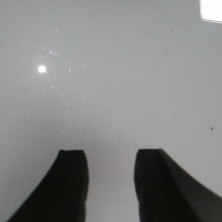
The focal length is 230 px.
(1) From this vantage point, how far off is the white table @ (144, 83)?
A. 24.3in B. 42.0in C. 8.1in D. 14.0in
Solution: D
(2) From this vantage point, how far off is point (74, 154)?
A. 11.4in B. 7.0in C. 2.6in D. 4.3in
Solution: D
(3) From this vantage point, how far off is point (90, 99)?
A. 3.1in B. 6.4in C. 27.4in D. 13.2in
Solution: D
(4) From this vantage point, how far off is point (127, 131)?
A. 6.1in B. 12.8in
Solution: B
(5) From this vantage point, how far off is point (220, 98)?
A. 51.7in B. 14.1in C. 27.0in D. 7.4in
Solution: B
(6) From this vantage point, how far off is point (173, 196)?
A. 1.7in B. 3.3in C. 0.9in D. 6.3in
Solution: B
